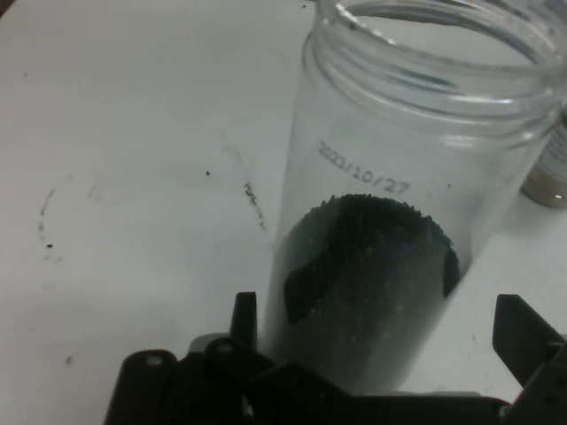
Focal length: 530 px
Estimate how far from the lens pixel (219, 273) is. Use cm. About 28.3 centimeters.
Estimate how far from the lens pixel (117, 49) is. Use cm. About 42.3 centimeters.
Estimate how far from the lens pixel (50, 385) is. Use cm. About 23.2 centimeters.
